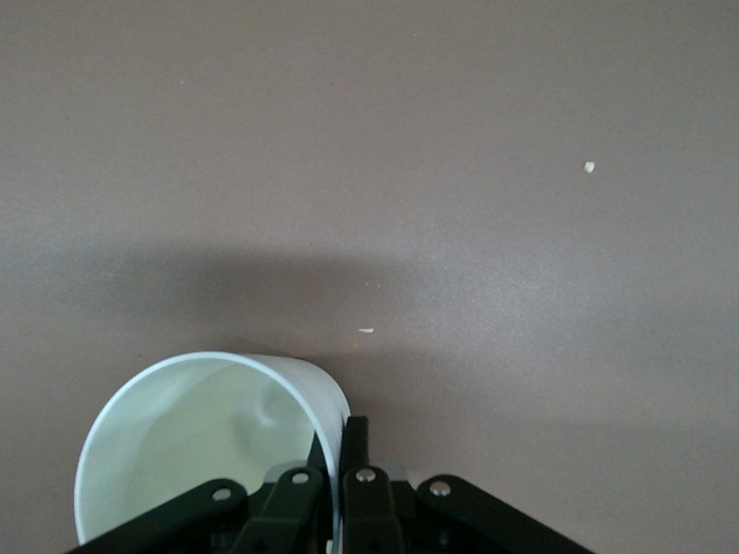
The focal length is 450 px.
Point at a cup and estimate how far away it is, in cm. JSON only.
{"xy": [203, 416], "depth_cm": 18.2}
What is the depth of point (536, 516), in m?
0.198
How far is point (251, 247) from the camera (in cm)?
20.2
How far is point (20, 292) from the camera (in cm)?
20.1
